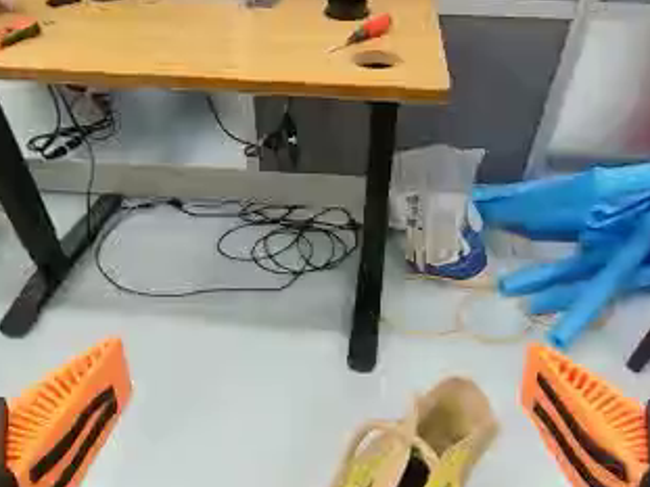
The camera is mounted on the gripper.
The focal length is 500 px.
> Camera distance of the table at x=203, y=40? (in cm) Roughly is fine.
That's 85 centimeters.
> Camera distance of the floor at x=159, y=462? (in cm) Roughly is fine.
That's 101 centimeters.
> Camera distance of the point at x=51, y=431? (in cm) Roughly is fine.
That's 13 centimeters.
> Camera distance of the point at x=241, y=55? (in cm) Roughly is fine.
That's 80 centimeters.
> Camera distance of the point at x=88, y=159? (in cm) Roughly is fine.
That's 165 centimeters.
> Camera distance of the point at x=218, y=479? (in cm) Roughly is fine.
That's 99 centimeters.
